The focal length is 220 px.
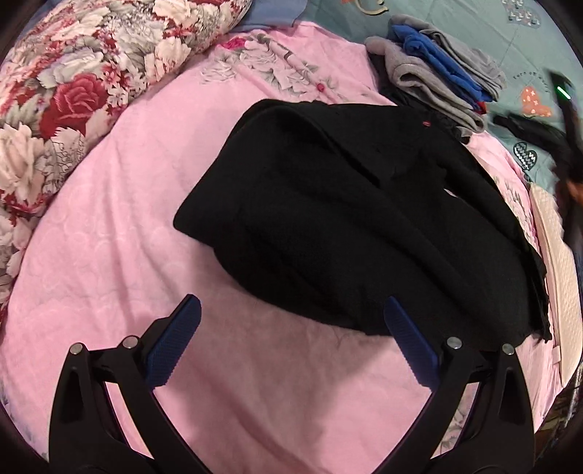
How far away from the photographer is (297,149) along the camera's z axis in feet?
0.56

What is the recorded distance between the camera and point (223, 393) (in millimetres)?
106

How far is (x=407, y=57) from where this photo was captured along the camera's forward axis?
9.31 inches

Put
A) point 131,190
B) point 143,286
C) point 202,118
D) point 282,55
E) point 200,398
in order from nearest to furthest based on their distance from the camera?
point 200,398, point 143,286, point 131,190, point 202,118, point 282,55

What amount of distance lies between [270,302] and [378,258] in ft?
0.27

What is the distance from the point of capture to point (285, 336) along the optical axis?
0.14 meters

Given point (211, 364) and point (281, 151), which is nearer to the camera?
point (211, 364)

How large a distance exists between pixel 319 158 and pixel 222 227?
8.9 cm

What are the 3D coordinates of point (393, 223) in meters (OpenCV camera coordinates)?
(0.077, -0.006, 0.158)

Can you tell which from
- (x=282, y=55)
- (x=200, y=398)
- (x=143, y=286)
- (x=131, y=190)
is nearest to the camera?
(x=200, y=398)

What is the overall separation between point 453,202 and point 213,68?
36.2 centimetres

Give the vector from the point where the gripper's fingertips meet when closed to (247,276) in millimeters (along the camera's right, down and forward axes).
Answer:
(-28, -6, 11)

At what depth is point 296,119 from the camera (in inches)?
6.26

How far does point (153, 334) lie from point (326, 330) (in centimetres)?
11.1

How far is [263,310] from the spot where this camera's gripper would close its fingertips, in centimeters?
2.6

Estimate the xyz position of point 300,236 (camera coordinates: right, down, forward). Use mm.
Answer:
(6, 2, 145)

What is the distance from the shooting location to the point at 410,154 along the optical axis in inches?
8.48

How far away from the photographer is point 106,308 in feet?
0.35

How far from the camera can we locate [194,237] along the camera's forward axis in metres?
0.15

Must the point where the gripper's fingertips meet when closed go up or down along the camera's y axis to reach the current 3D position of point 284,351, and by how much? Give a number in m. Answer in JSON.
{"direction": "down", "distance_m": 0.042}

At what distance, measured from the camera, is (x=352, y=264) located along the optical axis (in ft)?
0.48

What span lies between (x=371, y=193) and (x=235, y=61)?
28.6cm

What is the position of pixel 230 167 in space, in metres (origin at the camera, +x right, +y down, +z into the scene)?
(-0.044, -0.046, 0.154)

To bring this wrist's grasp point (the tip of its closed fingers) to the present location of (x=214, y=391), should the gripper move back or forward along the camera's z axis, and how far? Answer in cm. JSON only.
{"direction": "back", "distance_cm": 2.5}

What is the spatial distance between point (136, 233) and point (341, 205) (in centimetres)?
15.6

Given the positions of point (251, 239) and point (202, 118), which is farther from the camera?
point (202, 118)

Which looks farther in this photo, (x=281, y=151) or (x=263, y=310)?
(x=281, y=151)
